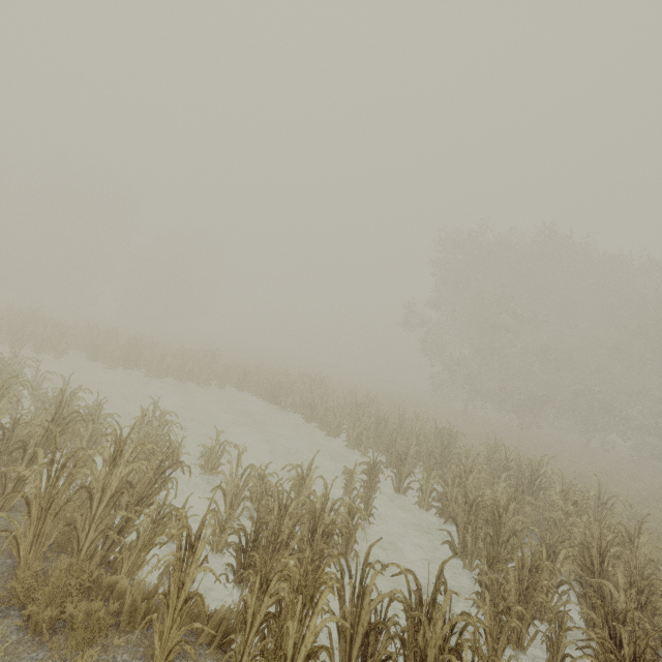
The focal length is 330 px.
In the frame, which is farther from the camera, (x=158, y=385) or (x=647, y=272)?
(x=647, y=272)

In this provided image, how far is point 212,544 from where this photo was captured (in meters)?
5.66

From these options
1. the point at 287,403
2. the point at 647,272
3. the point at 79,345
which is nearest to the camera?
the point at 287,403

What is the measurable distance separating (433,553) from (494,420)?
92.1 ft

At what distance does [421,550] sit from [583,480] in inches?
515

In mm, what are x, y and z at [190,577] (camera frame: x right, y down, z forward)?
(-1393, 2451, 3289)

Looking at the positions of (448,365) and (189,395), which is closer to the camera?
(189,395)

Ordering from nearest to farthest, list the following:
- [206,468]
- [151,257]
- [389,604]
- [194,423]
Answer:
[389,604]
[206,468]
[194,423]
[151,257]

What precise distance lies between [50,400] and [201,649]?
6.96 meters

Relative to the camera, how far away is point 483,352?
2472cm

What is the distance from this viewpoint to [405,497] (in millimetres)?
10617

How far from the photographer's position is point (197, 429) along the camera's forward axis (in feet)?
42.9

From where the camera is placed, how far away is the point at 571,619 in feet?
18.2

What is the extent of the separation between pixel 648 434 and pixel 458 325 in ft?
52.3

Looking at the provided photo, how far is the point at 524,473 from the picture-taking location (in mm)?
10453

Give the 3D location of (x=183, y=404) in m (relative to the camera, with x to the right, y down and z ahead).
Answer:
(-7.17, 3.60, 16.11)

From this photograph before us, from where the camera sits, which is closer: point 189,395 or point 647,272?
point 189,395

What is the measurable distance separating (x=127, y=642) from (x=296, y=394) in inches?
580
